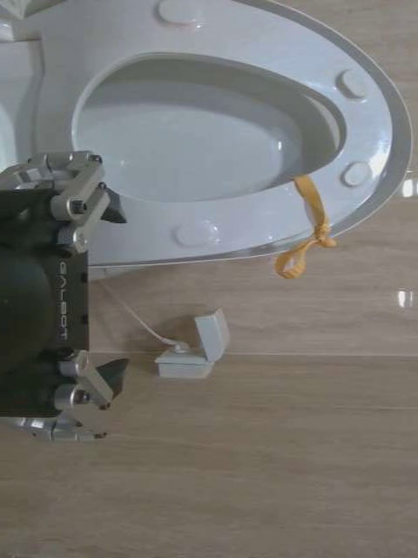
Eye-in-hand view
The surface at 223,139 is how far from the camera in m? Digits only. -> 0.463
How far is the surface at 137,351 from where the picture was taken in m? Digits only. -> 0.773
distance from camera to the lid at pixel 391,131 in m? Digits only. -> 0.440
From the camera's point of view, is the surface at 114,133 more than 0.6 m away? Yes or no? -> No.
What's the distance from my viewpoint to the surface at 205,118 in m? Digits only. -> 0.456
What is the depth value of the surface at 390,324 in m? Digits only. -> 0.753
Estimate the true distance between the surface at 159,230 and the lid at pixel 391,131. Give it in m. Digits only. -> 0.319
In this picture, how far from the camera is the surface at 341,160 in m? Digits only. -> 0.420
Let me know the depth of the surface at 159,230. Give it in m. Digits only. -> 0.397
